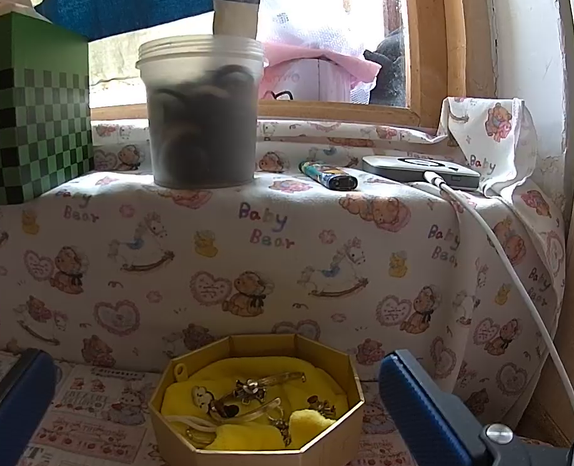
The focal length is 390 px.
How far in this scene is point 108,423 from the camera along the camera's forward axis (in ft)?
0.682

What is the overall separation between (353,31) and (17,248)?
0.413 m

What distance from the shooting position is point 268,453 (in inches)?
5.94

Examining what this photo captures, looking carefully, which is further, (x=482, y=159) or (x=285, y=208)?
(x=482, y=159)

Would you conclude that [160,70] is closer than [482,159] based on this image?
Yes

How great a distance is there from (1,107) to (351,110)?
0.322 m

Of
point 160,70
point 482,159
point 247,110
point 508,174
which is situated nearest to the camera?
point 160,70

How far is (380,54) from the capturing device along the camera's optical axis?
411 mm

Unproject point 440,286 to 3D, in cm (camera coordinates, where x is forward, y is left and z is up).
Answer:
(26.8, -11.6, -3.8)

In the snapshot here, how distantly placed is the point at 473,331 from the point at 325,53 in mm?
326

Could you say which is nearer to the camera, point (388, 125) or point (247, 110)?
point (247, 110)

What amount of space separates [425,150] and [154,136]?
0.252 m

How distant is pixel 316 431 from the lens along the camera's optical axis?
0.167 metres

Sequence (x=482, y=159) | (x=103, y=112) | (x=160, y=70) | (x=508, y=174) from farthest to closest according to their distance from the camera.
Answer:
(x=103, y=112) > (x=482, y=159) > (x=508, y=174) > (x=160, y=70)

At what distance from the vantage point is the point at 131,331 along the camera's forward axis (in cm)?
25.8

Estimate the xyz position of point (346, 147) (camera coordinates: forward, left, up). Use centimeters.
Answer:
(34.2, -5.6, 7.7)

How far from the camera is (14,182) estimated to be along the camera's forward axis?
19.9 cm

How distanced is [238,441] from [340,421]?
0.051 metres

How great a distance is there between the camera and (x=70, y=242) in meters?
0.236

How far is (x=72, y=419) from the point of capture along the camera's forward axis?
20.3 cm

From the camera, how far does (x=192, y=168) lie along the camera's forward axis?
0.248m

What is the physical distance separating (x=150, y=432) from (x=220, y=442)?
71 mm

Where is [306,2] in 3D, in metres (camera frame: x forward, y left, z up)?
(0.390, -0.033, 0.267)
